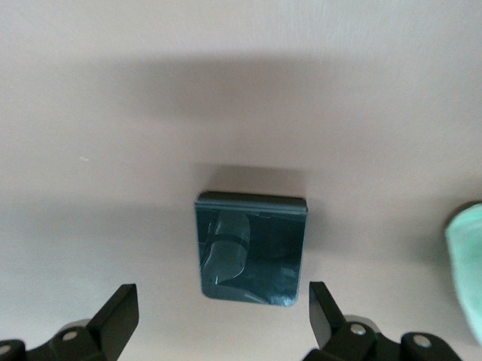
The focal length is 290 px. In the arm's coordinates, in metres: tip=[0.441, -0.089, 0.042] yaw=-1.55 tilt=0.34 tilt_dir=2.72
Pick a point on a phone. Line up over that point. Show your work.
Phone: pixel (253, 248)
Spot straight below the gripper: (233, 250)
Error right in the image ~ 0.013 m
Error up in the image ~ 0.002 m
Image right, in the arm's axes = (cos(yaw), sin(yaw)) = (cos(-1.55), sin(-1.55)) = (0.021, -1.000)
Image up, in the arm's axes = (-sin(yaw), cos(yaw)) = (1.000, 0.021)
Move = error right * image right + error up * image up = 0.013 * (0.021, -1.000) + 0.002 * (1.000, 0.021) = (0.002, -0.013) m
Goal = tip + move = (0.441, -0.089) + (0.002, -0.013) = (0.443, -0.102) m
Length of the move = sqrt(0.002**2 + (-0.013)**2) = 0.013 m
Lined up before the move (within 0.02 m)? 0.013 < 0.02, so yes
